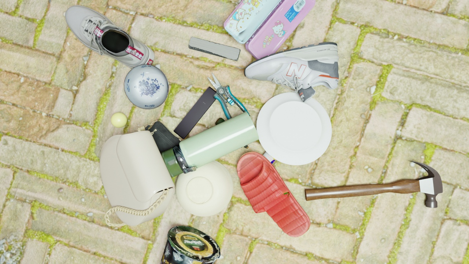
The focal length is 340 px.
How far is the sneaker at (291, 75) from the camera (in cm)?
82.2
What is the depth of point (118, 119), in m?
0.857
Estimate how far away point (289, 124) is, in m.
0.821
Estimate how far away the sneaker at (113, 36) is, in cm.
84.4
